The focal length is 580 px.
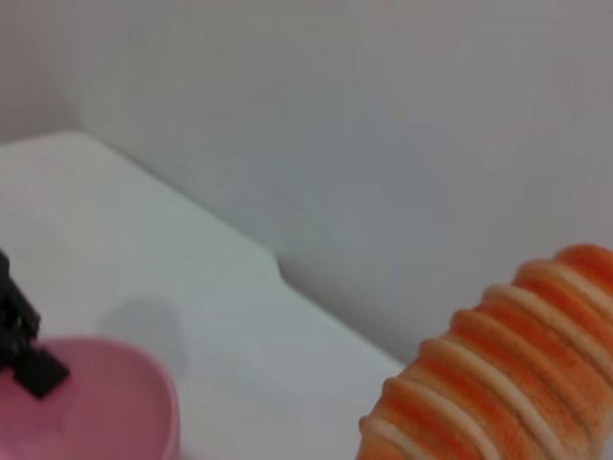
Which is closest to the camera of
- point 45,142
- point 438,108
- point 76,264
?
point 438,108

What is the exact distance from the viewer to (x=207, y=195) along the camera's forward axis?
0.60 metres

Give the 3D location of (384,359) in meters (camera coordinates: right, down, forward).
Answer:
(0.053, 0.095, 0.429)

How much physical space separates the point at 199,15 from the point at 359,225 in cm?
23.6

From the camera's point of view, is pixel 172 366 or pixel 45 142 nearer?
pixel 172 366

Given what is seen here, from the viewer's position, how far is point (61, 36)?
2.240 feet

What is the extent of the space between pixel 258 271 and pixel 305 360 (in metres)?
0.11

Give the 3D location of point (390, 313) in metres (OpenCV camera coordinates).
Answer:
(0.062, 0.067, 0.469)

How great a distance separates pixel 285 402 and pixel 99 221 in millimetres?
284

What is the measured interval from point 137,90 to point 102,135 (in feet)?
0.36

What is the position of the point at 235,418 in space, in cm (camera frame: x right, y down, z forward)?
(-5.0, 12.1, 37.6)

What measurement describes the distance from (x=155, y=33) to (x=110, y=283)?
247 millimetres

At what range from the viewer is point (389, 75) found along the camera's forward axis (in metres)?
0.39

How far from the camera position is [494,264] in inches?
15.03

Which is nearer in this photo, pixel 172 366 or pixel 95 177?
pixel 172 366

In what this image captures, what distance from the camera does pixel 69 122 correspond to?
73.8cm

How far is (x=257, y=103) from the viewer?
1.639ft

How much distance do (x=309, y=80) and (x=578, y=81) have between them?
202 mm

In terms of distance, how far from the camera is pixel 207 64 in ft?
1.74

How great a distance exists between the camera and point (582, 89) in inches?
11.83

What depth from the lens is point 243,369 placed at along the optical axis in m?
0.41

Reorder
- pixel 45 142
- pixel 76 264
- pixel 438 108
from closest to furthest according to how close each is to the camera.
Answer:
pixel 438 108
pixel 76 264
pixel 45 142

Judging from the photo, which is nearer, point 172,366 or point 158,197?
point 172,366
